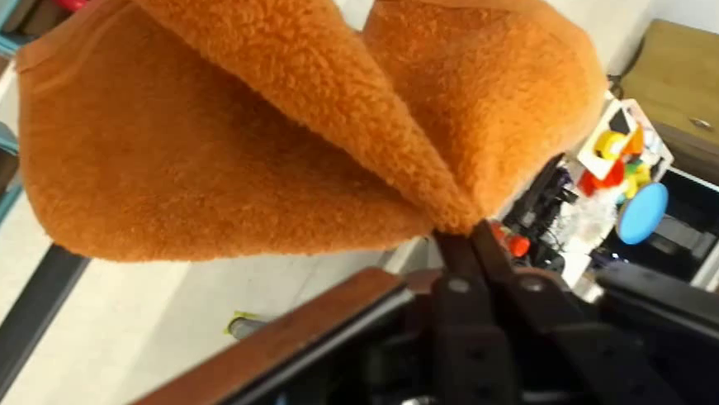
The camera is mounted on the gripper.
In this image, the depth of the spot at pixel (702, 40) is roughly 247.9 cm.
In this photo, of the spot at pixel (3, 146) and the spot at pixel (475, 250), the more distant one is the spot at pixel (3, 146).
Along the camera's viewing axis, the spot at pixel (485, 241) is 14.6 cm out.
